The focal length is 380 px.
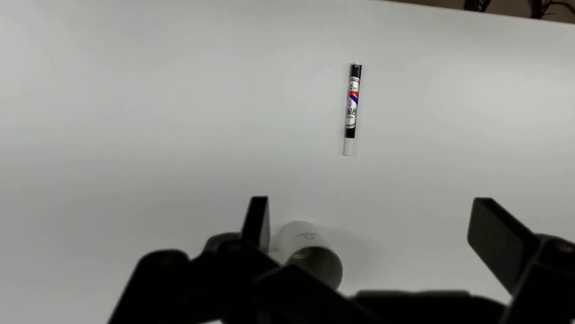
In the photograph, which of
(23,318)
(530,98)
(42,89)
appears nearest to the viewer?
(42,89)

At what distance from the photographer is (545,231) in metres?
0.692

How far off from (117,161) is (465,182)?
0.576m

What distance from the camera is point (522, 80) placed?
2.089 feet

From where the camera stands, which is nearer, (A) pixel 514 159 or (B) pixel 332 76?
(B) pixel 332 76

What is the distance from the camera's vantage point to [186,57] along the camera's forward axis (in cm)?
56.1

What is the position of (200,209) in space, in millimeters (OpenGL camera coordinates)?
(-138, -75, -601)

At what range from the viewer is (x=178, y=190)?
0.591 metres

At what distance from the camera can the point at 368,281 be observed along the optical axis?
66.0 centimetres

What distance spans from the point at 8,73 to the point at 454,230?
2.426ft

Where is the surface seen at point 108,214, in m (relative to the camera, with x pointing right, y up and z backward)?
(-0.273, -0.080, -0.583)

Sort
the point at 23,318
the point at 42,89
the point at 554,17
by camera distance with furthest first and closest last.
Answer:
the point at 554,17 > the point at 23,318 > the point at 42,89

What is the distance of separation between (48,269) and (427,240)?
620 mm

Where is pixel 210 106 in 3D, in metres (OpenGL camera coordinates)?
(-0.117, 0.084, -0.577)

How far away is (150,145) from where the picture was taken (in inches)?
22.62

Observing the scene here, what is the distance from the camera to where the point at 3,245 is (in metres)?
0.570

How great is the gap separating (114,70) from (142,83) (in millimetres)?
40

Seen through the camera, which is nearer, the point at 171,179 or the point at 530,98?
the point at 171,179

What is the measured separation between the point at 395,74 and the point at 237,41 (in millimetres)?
256

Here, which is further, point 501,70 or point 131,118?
point 501,70

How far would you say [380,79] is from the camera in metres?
0.604

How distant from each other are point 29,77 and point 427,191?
637mm

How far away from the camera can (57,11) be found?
0.530 meters
